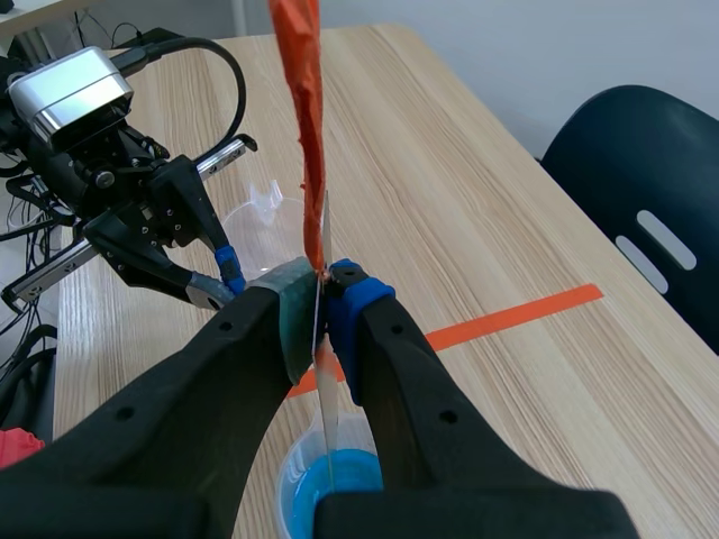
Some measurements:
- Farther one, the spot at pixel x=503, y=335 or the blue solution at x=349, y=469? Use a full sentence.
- Between the blue solution at x=349, y=469 and the spot at pixel x=503, y=335, the one that lies farther from the camera is the spot at pixel x=503, y=335.
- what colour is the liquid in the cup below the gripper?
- The liquid is blue.
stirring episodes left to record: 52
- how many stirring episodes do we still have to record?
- There are 52 stirring episodes left to record.
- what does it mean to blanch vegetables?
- Boil briefly, then chill in ice water
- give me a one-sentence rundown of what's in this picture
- A gripper holds a thin tool with an orange upper part over a clear cup of blue liquid on a wooden table, with another robot arm at a second clear container and a dark chair nearby.
